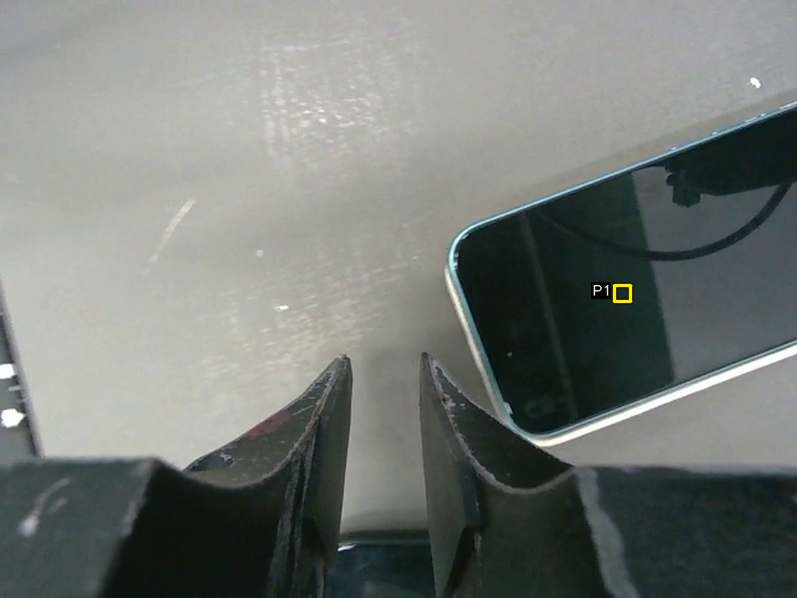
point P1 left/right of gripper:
Right.
